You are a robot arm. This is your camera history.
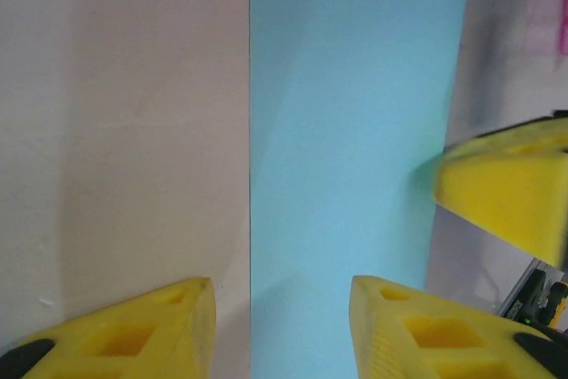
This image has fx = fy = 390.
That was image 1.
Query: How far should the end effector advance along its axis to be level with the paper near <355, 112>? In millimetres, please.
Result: 46
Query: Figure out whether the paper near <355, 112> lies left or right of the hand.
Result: right
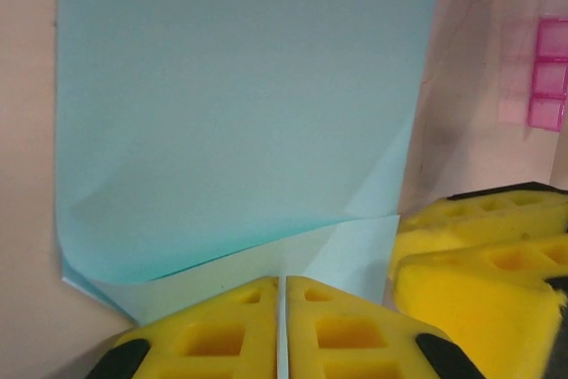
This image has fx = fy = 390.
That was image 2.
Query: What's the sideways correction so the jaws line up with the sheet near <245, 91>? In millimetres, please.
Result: 8 left
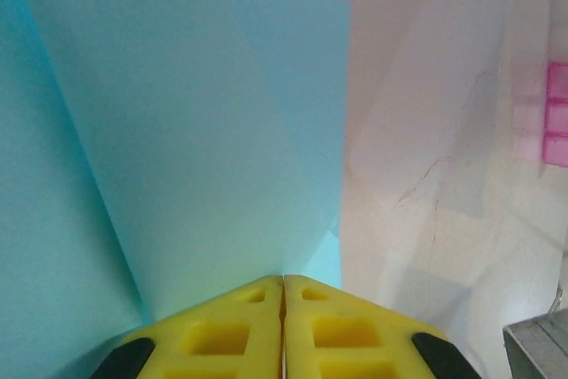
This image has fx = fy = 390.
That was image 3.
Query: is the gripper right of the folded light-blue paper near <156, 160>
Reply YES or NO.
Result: YES
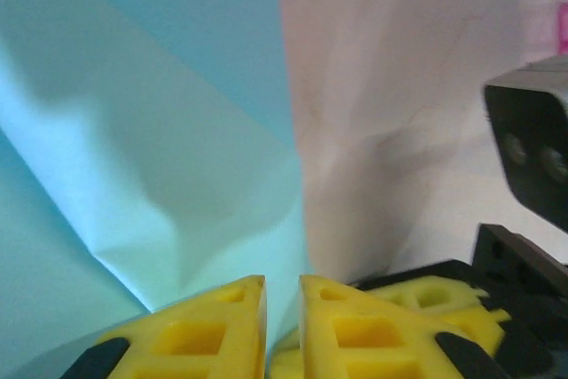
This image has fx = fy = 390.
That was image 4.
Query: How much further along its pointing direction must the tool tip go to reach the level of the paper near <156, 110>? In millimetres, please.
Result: 10
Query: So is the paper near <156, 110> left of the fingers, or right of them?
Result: left
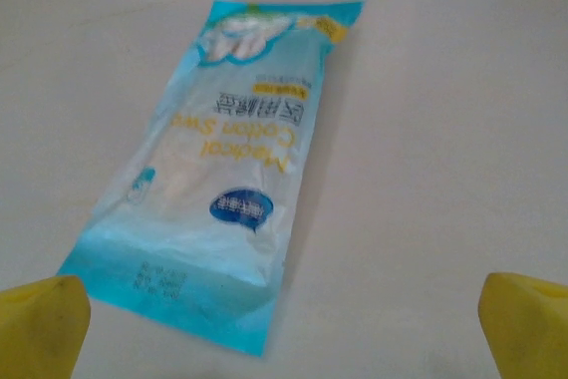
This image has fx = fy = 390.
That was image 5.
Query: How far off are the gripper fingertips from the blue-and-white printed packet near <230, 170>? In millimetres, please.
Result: 85
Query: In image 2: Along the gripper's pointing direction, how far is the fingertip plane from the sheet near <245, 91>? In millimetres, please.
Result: 8
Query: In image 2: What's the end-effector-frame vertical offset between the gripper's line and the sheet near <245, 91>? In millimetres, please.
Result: 48 up
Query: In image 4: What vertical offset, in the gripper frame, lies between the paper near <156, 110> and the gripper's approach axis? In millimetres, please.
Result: 43 up
